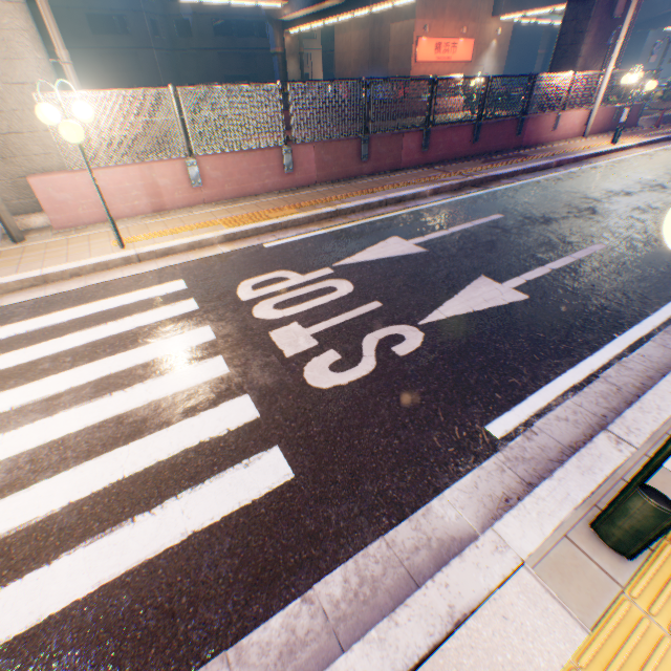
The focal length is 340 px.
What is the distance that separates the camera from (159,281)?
5.42 m

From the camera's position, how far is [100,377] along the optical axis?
12.0 ft

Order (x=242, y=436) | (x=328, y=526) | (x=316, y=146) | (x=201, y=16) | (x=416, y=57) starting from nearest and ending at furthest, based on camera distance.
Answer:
(x=328, y=526) → (x=242, y=436) → (x=316, y=146) → (x=416, y=57) → (x=201, y=16)

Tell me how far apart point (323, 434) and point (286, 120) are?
64.2 feet

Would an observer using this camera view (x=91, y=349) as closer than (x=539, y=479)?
No

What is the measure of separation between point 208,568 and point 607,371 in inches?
159

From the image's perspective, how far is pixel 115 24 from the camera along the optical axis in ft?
116

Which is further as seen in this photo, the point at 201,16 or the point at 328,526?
the point at 201,16

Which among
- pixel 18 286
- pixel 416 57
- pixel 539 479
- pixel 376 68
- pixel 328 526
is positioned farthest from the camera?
pixel 376 68

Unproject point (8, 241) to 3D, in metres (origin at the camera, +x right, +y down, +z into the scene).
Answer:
(-6.19, -1.78, 6.36)

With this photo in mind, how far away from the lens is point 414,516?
2.38 metres

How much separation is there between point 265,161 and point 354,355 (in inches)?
259

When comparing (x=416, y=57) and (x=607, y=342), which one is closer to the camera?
(x=607, y=342)

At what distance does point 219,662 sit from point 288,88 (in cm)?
924

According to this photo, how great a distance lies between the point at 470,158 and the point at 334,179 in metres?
5.34

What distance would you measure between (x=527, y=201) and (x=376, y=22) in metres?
32.6

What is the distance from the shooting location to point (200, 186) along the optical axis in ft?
25.1

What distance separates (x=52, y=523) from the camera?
95.5 inches

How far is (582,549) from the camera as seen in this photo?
2.01m

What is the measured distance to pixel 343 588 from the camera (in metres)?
2.05

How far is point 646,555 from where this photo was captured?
6.48ft

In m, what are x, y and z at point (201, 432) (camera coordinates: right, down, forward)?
(-1.21, 0.88, 3.03)

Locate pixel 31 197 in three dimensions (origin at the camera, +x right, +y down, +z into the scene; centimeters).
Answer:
(-671, -305, 742)
